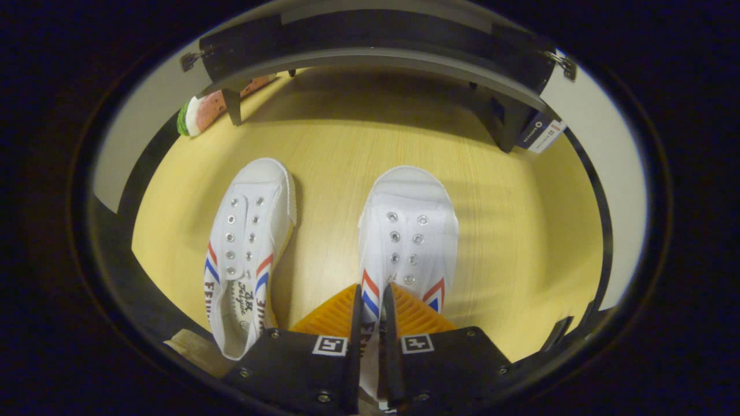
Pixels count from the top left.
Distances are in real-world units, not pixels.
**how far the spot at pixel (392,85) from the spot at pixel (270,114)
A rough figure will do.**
0.24 meters

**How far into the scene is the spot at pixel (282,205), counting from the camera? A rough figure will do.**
0.15 meters

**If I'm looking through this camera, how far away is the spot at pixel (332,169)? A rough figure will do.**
0.20 meters

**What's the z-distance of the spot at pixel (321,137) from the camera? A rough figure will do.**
0.22 meters

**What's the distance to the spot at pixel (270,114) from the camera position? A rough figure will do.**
0.25 meters

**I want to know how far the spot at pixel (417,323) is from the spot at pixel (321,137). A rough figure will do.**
0.25 meters

